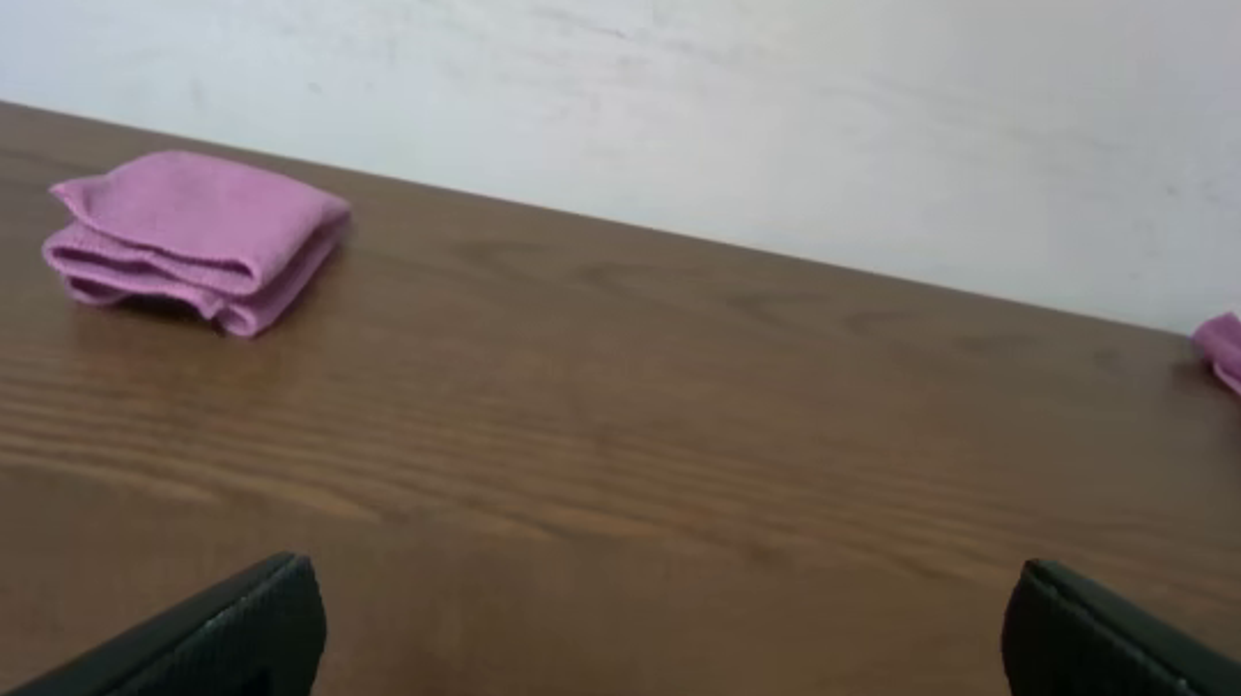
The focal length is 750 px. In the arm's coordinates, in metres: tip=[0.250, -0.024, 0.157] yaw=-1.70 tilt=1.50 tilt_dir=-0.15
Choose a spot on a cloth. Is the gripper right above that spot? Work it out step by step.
Cloth: pixel (205, 230)
Where the gripper would land: below the picture
Offset right in the picture ≈ -0.204 m
Offset up in the picture ≈ 0.285 m
Picture right, in the arm's axes = (cos(yaw), sin(yaw)) = (cos(-1.70), sin(-1.70)) = (-0.129, -0.992)
Picture up, in the arm's axes = (-sin(yaw), cos(yaw)) = (0.992, -0.129)
Move = offset right × picture right + offset up × picture up = -0.204 × (-0.129, -0.992) + 0.285 × (0.992, -0.129) = (0.309, 0.166) m
Target = tip + move = (0.250, -0.024) + (0.309, 0.166) = (0.559, 0.142) m
Distance to move = √(0.309² + 0.166²) = 0.351 m
Lined up (within 0.02 m)? 0.351 ≥ 0.02, so no
